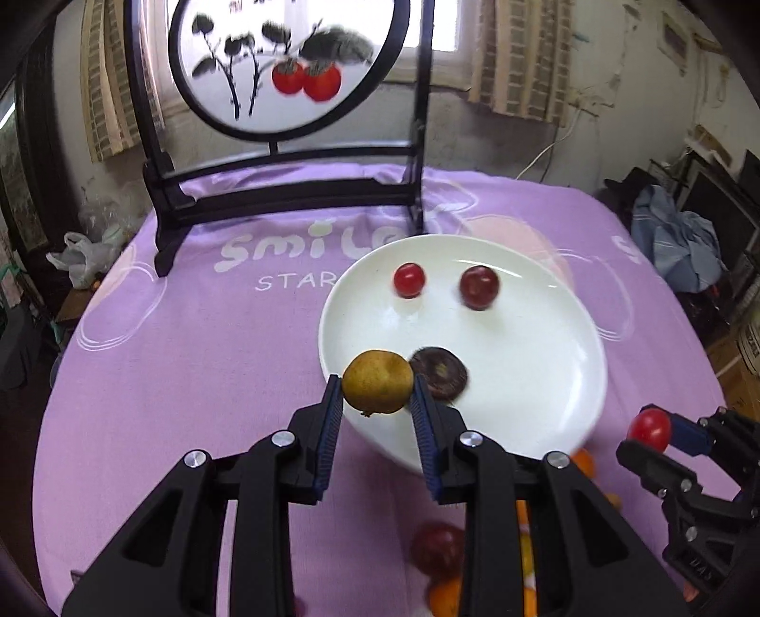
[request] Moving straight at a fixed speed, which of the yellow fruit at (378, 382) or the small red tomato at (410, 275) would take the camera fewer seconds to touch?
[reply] the yellow fruit
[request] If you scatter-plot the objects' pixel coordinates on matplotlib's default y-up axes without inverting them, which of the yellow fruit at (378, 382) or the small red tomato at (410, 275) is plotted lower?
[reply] the small red tomato
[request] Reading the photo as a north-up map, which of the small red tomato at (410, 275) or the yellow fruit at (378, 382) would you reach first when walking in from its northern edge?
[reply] the small red tomato
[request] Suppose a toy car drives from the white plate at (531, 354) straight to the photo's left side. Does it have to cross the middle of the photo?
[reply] yes
